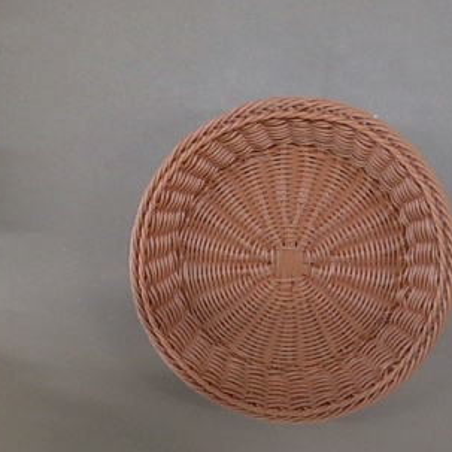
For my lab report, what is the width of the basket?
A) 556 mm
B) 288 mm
B)
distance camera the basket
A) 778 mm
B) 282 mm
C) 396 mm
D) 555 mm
D)
